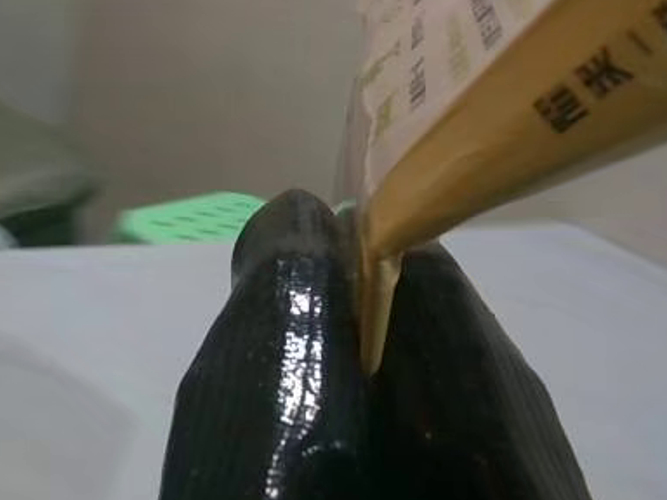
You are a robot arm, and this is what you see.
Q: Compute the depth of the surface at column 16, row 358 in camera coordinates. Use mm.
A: 290 millimeters
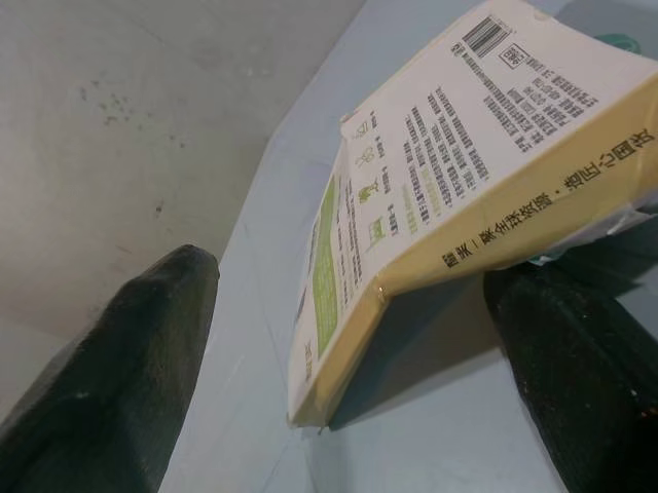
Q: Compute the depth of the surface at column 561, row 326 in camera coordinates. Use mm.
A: 69 millimeters
